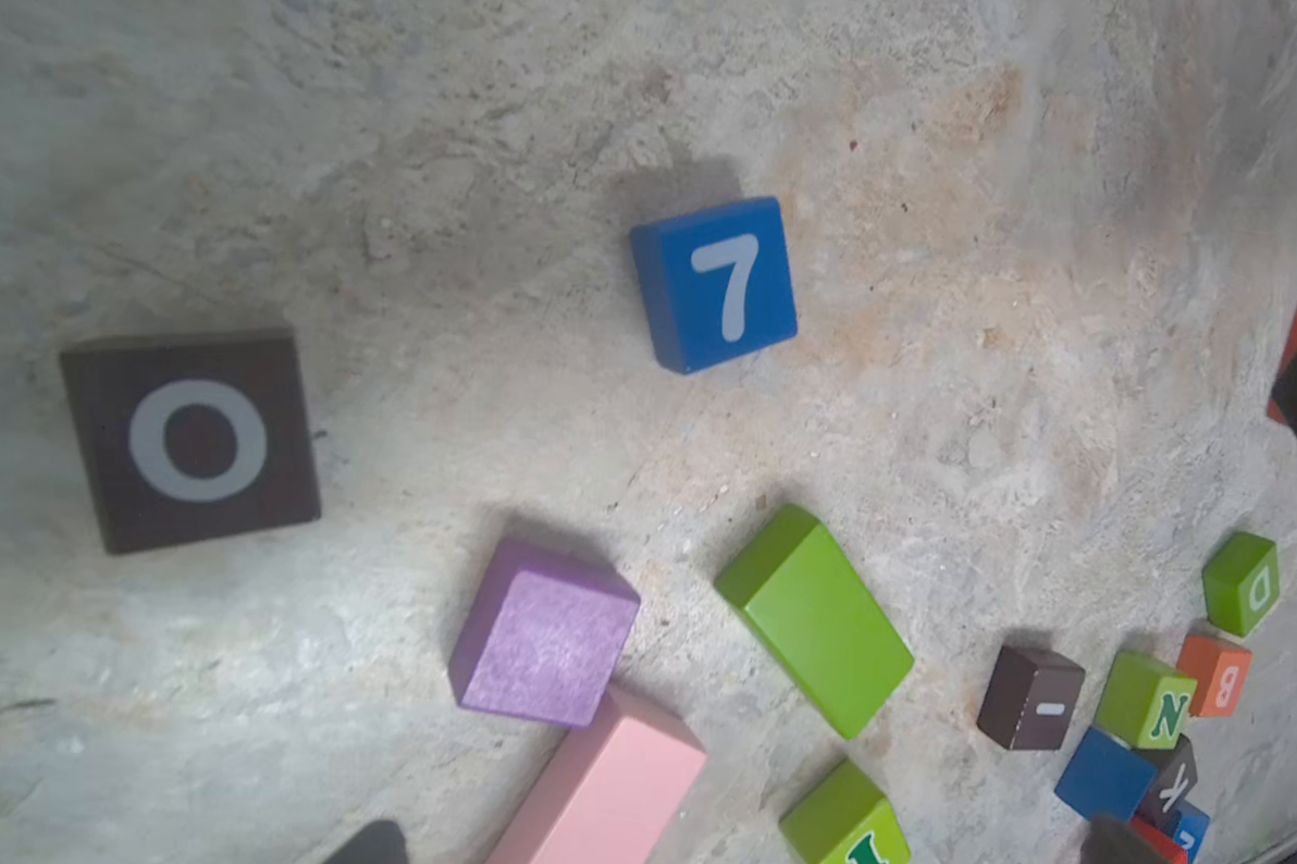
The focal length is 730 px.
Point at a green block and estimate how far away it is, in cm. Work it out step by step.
Position in the image: (791, 582)
Opposite edges: (777, 657), (863, 586)
Apparent size = √((863 − 777)² + (657 − 586)²) = 112 px
True size ≈ 2.8 cm
Distance from the camera = focal length × true size ÷ apparent size = 730 × 2.8 ÷ 112 = 18.2 cm
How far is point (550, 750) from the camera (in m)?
0.170
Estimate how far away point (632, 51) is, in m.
0.146
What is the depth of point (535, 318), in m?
0.147
